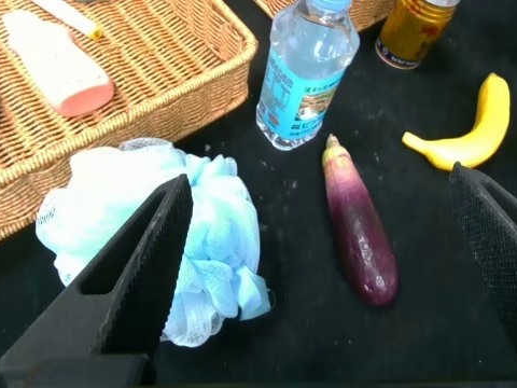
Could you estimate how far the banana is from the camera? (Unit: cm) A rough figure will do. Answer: 37cm
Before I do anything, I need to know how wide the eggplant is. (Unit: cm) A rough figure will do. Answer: 4cm
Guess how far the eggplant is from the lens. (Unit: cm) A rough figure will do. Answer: 28cm
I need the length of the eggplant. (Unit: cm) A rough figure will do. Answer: 17cm
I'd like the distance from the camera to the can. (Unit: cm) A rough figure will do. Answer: 38cm
